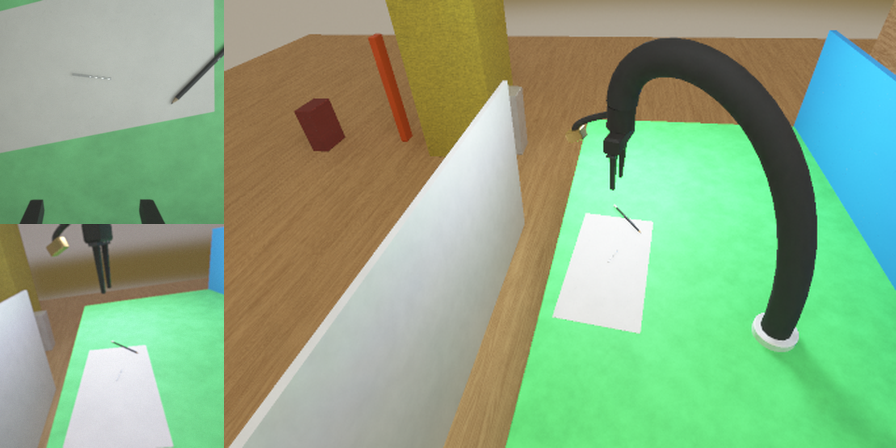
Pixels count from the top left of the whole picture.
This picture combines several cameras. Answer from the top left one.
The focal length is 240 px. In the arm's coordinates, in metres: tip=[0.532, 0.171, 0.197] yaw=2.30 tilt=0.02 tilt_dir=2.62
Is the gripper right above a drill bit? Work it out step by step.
Drill bit: at (90, 76)
Where the gripper would land: (86, 75)
Gap right in the picture ≈ 0.005 m
Gap up in the picture ≈ -0.002 m
Picture right, in the arm's axes = (cos(yaw), sin(yaw)) = (cos(2.30), sin(2.30)) = (-0.666, 0.746)
Picture up, in the arm's axes = (-sin(yaw), cos(yaw)) = (-0.746, -0.666)
Move = gap right * picture right + gap up * picture up = 0.005 * (-0.666, 0.746) + (-0.002) * (-0.746, -0.666) = (-0.002, 0.005) m
Target = tip + move = (0.532, 0.171) + (-0.002, 0.005) = (0.530, 0.176) m
Length of the move = sqrt((-0.002)^2 + 0.005^2) = 0.005 m
Lined up (within 0.02 m)? 0.005 < 0.02, so yes
